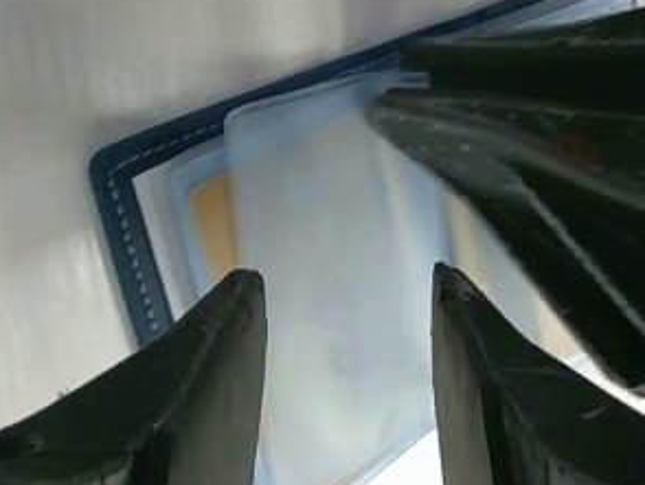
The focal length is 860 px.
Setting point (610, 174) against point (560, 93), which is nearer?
point (610, 174)

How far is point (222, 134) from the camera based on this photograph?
0.17 m

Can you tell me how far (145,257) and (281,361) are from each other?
4.6 centimetres

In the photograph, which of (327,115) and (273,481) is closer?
(327,115)

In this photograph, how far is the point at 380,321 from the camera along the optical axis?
0.708 ft

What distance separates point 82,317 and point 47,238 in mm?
18

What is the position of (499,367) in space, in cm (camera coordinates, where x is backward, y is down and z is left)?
(-9.8, 1.4, -2.0)

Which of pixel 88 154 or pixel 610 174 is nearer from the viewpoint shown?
pixel 610 174

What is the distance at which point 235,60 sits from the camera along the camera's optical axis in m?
0.17

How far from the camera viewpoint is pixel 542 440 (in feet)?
0.25

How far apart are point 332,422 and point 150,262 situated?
0.07 meters

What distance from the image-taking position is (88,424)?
3.26 inches

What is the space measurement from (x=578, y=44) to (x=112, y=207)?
0.302 ft

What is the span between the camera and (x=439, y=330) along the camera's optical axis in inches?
5.08

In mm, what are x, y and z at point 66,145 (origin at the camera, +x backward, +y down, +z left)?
(-155, -18, 46)

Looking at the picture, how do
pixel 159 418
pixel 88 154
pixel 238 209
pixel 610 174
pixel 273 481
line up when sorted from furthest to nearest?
pixel 273 481
pixel 238 209
pixel 88 154
pixel 610 174
pixel 159 418

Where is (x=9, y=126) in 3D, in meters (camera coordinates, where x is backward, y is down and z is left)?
(-0.148, -0.020, 0.054)

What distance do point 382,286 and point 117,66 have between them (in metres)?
0.09

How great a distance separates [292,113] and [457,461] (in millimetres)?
95

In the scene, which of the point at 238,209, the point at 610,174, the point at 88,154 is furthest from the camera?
the point at 238,209

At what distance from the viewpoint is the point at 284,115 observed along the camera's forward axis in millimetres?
181

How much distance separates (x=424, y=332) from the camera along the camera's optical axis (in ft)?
0.74

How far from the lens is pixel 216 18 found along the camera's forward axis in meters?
0.16
